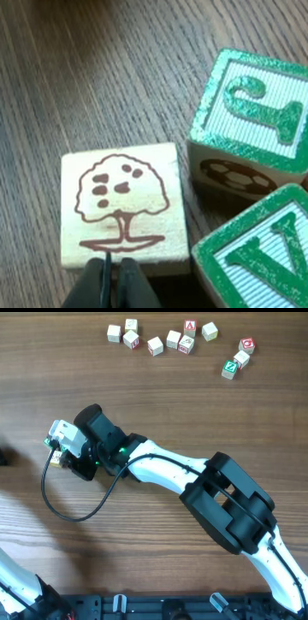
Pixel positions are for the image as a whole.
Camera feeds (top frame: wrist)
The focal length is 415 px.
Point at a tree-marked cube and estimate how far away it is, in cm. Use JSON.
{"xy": [120, 208], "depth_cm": 9.9}
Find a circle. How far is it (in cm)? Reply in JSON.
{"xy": [232, 173], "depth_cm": 11.1}
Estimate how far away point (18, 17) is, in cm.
17.2
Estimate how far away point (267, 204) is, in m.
0.09
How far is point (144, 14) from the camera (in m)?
0.16
